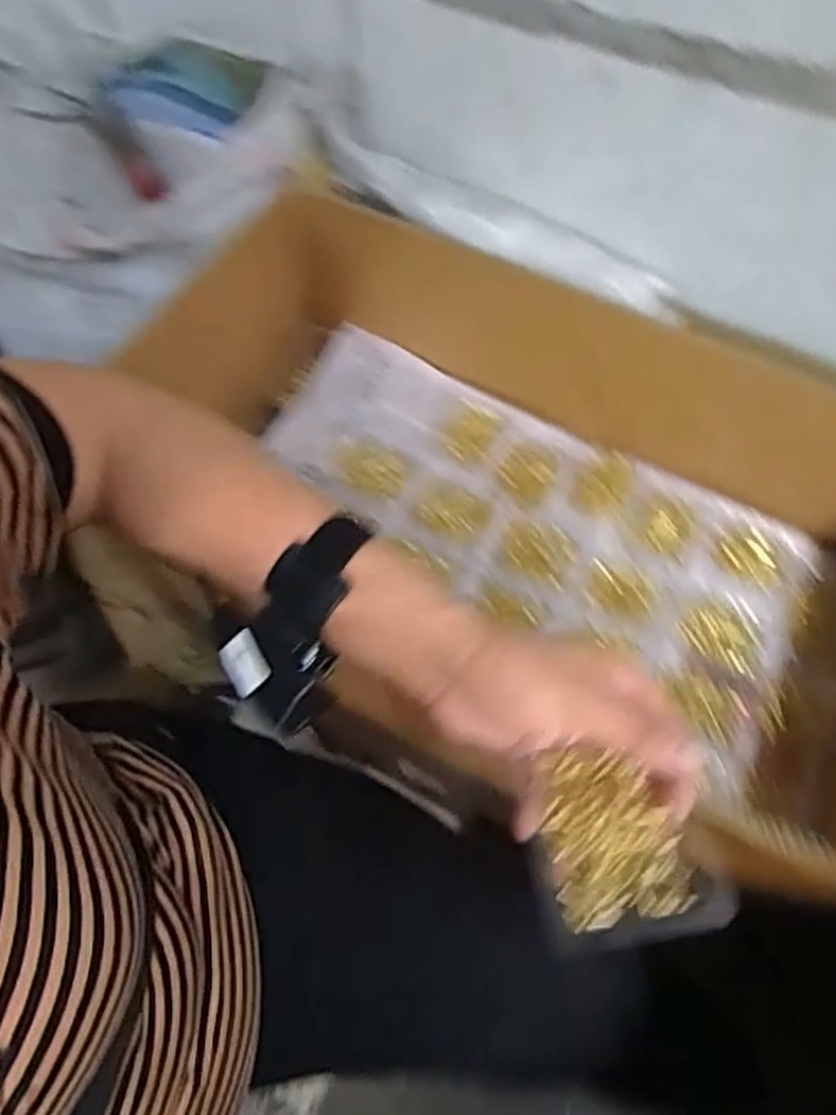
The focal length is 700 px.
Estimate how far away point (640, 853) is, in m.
0.288
